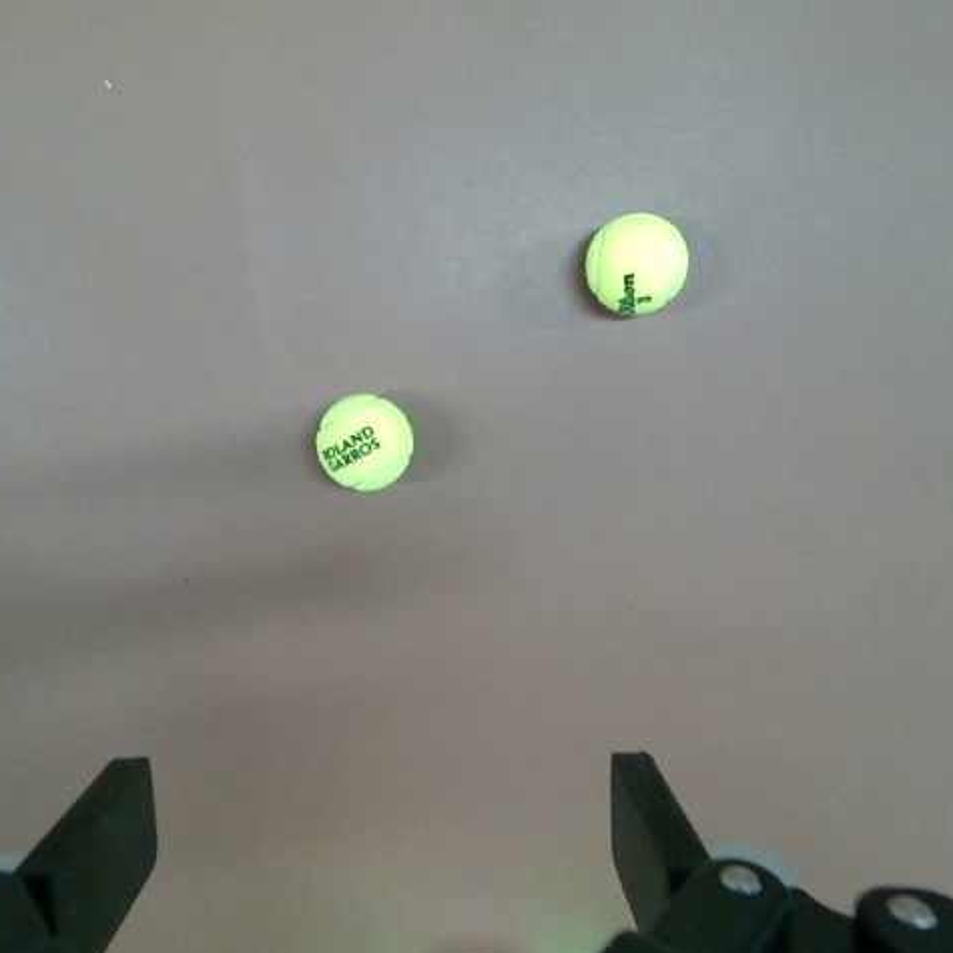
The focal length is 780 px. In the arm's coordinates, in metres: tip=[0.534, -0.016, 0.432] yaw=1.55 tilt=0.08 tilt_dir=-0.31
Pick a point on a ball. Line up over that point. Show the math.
Ball: pixel (637, 259)
Going straight down, the gripper lands at: (427, 451)
Offset right in the picture ≈ 0.140 m
Offset up in the picture ≈ 0.135 m
Picture right, in the arm's axes = (cos(yaw), sin(yaw)) = (cos(1.55), sin(1.55)) = (0.021, 1.000)
Picture up, in the arm's axes = (-sin(yaw), cos(yaw)) = (-1.000, 0.021)
Move = offset right × picture right + offset up × picture up = 0.140 × (0.021, 1.000) + 0.135 × (-1.000, 0.021) = (-0.132, 0.143) m
Target = tip + move = (0.534, -0.016) + (-0.132, 0.143) = (0.402, 0.127) m
Distance to move = √((-0.132)² + 0.143²) = 0.195 m
Lined up already (within 0.02 m)? 0.195 ≥ 0.02, so no
